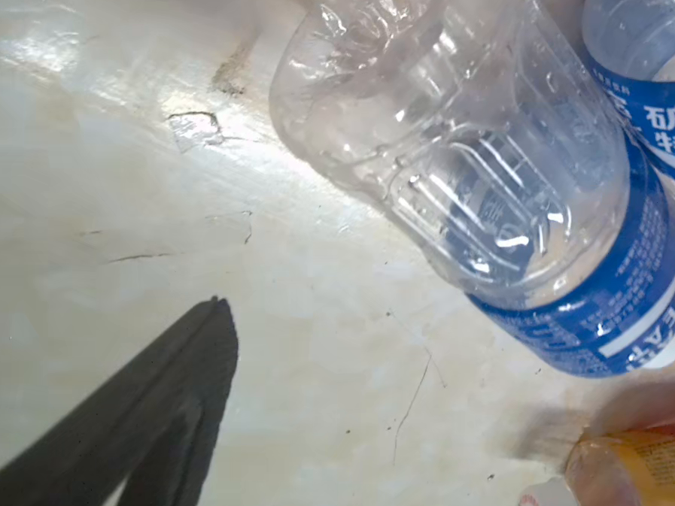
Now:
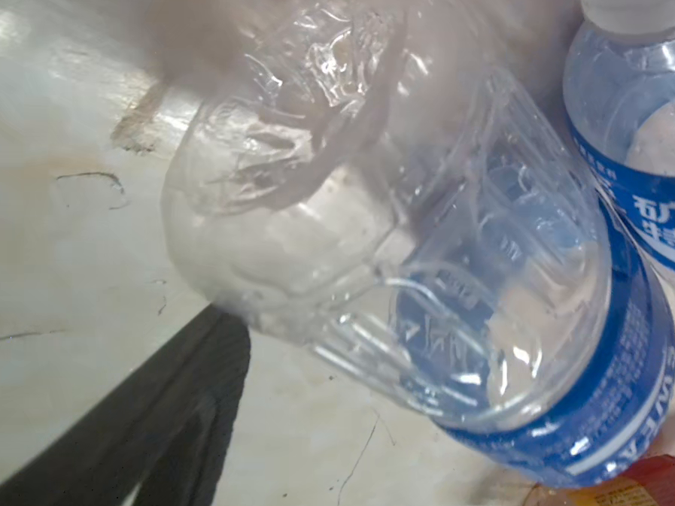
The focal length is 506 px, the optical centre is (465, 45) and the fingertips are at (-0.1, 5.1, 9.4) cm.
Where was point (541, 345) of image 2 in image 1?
[571, 215]
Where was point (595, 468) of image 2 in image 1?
[625, 351]
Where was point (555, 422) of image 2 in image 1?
[587, 295]
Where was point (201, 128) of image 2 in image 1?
[291, 57]
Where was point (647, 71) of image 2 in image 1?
[650, 0]
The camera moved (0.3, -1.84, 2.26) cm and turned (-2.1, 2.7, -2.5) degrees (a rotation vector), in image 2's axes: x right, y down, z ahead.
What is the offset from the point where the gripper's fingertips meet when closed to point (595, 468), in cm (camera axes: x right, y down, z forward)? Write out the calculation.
Same point in image 1: (625, 351)
Lens distortion: small
Without the rotation = (625, 351) rotated by (2.1, -2.7, 2.5) degrees = (584, 328)
Disparity in y = 328 − 468 = -140 px
Pixels from centre = 328 − 45 = 283 px
Depth = (focal length × move down − pixels from centre × move ahead) ÷ disparity = (506 × (-1.84) − 283 × 2.26) ÷ (-140) = (-931.04 − 639.58) ÷ (-140) = -1570.62 ÷ (-140) = 11.2 cm
Right of the camera ≈ 2.9 cm
Down from the camera ≈ 8.8 cm
Offset = (right, down, depth) − fingertips = (2.9, 8.8, 11.2) − (-0.1, 5.1, 9.4) = (3.0, 3.7, 1.8) cm
Between the fingers? no
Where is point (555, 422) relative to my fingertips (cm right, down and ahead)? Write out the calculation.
Same point in image 1: (587, 295)
Lens distortion: small
Without the rotation = (587, 295) rotated by (2.1, -2.7, 2.5) degrees = (550, 274)
Disparity in y = 274 − 422 = -148 px
Pixels from centre = 274 − 45 = 229 px
Depth = (focal length × move down − pixels from centre × move ahead) ÷ disparity = (506 × (-1.84) − 229 × 2.26) ÷ (-148) = (-931.04 − 517.54) ÷ (-148) = -1448.58 ÷ (-148) = 9.8 cm
Right of the camera ≈ 1.7 cm
Down from the camera ≈ 6.9 cm
Offset = (right, down, depth) − fingertips = (1.7, 6.9, 9.8) − (-0.1, 5.1, 9.4) = (1.8, 1.8, 0.4) cm
Between the fingers? maybe
